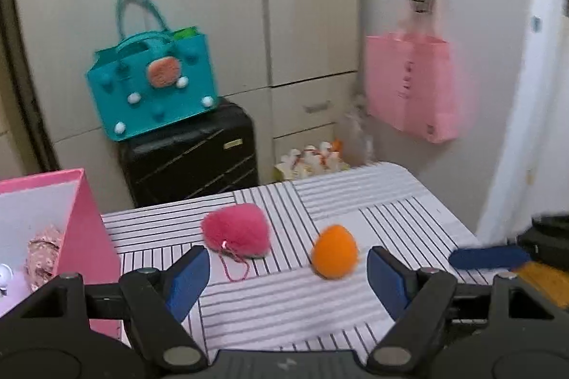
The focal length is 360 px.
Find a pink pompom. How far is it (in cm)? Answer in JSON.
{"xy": [238, 230], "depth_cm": 31.2}
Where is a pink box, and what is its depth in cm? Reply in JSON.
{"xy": [89, 219], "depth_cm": 25.3}
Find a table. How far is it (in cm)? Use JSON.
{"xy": [401, 209], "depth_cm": 38.2}
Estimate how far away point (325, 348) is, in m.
0.244
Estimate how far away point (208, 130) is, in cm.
86.0
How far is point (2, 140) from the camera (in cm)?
88.2
